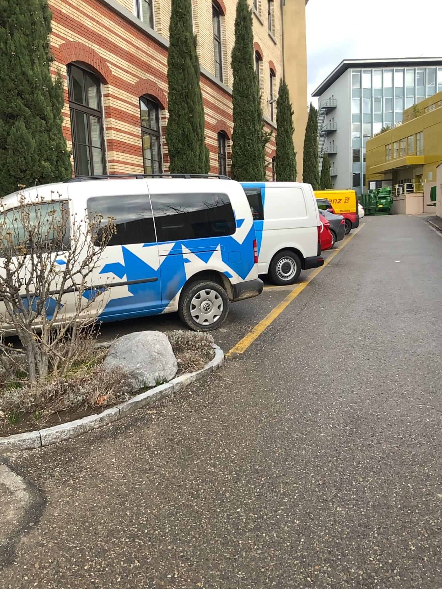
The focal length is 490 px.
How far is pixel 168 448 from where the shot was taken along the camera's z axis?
3.13 metres

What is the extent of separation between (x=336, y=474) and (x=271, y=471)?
0.36 metres

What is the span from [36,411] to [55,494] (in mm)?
880

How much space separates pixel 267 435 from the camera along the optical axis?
129 inches

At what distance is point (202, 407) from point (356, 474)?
1.33 metres

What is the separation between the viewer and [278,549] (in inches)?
86.3

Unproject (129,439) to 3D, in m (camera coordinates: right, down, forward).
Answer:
(-0.61, 1.01, 3.26)

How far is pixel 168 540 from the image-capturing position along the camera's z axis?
7.45 ft

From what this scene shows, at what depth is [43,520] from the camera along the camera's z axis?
2.44m

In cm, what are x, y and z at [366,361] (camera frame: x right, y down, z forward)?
(132, 66, 442)

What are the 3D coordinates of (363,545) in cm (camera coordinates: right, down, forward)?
(65, 116, 221)

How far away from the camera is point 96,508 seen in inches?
99.3

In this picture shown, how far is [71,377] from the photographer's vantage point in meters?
3.63

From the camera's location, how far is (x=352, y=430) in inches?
129

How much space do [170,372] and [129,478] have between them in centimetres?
134

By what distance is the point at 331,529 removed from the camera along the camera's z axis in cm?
232

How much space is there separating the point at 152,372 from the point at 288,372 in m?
1.21
